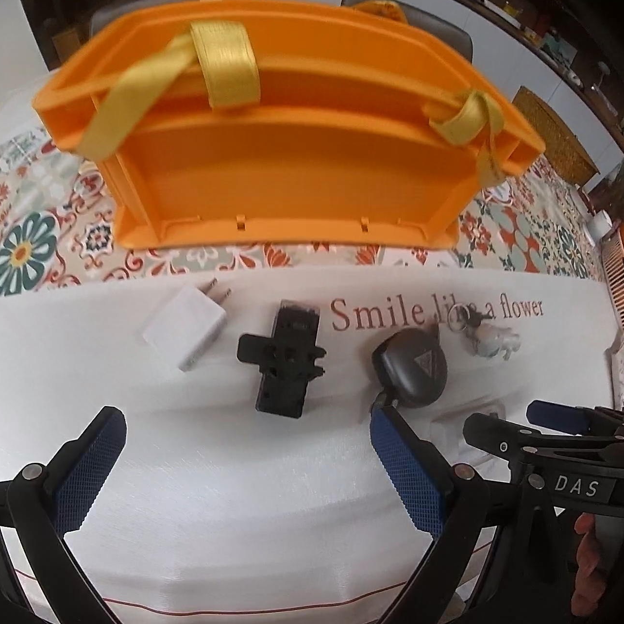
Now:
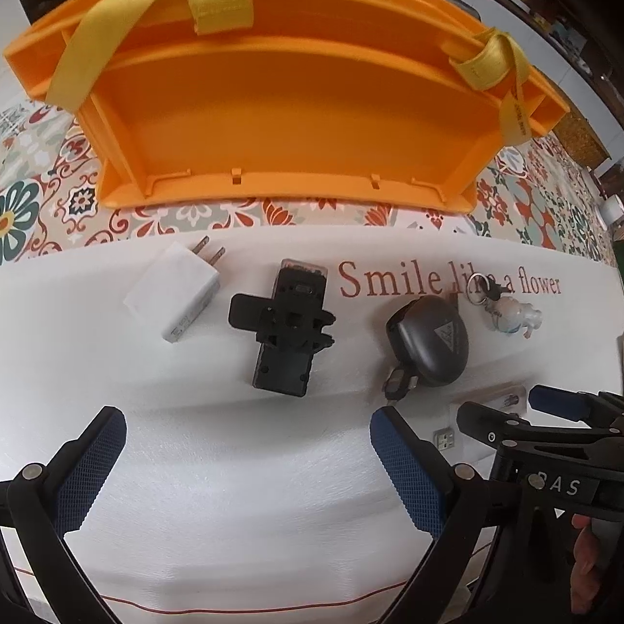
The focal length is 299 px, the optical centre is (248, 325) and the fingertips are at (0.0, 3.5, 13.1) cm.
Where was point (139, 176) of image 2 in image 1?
[155, 221]
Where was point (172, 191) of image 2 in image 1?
[183, 235]
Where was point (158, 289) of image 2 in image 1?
[173, 326]
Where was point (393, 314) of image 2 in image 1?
[378, 346]
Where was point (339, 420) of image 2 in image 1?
[331, 437]
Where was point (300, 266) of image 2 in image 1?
[297, 306]
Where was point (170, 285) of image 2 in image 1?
[183, 323]
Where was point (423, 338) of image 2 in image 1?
[404, 366]
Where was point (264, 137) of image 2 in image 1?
[266, 190]
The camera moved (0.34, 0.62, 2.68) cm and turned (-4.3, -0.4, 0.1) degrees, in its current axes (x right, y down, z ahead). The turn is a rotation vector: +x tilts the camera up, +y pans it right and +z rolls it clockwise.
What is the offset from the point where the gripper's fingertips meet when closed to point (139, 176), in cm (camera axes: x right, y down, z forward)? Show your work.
Same point in image 1: (155, 221)
Lens distortion: too large to triangulate
Estimated depth: about 15.8 cm
Right of the camera: about -6.6 cm
Down from the camera: about -9.1 cm
Offset = (right, down, depth) - fingertips = (-6.6, -9.1, 15.8) - (0.0, 3.5, 13.1) = (-6.6, -12.6, 2.7) cm
Between the fingers? no
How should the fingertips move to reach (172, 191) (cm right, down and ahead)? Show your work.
Same point in image 1: (183, 235)
Lens distortion: too large to triangulate
Estimated depth: about 17.6 cm
Right of the camera: about -4.9 cm
Down from the camera: about -8.7 cm
Offset = (right, down, depth) - fingertips = (-4.9, -8.7, 17.6) - (0.0, 3.5, 13.1) = (-4.9, -12.2, 4.5) cm
Between the fingers? no
